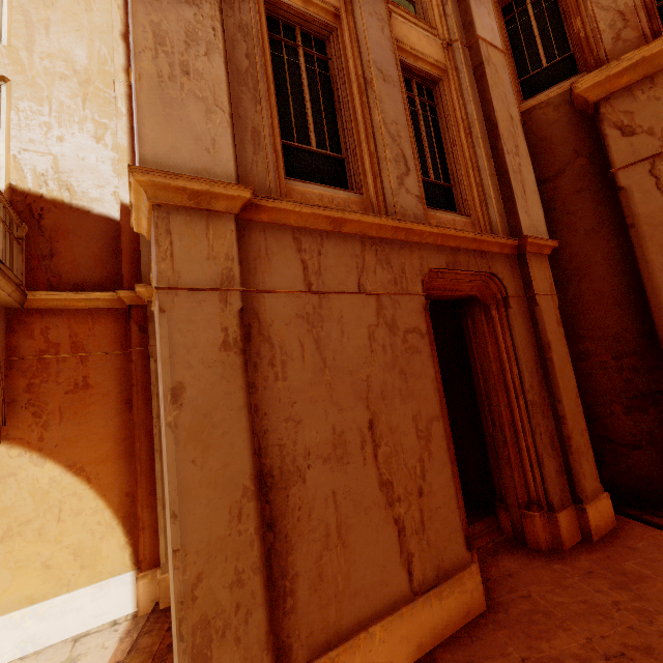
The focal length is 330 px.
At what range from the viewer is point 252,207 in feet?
10.6

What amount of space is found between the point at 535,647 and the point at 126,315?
21.8 feet

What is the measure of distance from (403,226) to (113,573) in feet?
20.6

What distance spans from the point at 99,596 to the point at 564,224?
32.5 feet

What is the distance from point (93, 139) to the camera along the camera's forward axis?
5742 mm

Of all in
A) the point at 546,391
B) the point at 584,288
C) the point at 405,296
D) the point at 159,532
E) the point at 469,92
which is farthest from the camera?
the point at 584,288

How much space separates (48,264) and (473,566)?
23.5 feet

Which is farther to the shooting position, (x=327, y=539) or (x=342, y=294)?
(x=342, y=294)

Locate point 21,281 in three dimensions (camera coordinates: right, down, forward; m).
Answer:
(-4.46, -0.72, 4.76)

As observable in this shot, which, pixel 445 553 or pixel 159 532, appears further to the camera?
pixel 159 532

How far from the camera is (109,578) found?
4.70 meters

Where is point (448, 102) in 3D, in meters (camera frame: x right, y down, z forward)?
(2.09, -4.11, 5.94)

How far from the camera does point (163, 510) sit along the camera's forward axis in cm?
475

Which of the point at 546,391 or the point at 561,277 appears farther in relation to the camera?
the point at 561,277

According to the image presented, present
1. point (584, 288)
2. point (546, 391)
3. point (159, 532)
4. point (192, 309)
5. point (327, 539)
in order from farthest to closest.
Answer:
point (584, 288), point (546, 391), point (159, 532), point (327, 539), point (192, 309)

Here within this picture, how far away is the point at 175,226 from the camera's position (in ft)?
9.12

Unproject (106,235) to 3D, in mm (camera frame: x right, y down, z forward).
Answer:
(-3773, -1605, 5551)

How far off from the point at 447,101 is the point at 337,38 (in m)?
2.26

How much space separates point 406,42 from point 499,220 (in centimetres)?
331

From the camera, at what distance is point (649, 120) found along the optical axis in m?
5.64

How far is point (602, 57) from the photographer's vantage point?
6.20 m

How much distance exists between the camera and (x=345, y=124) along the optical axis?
4.70m

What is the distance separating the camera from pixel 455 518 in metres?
3.85
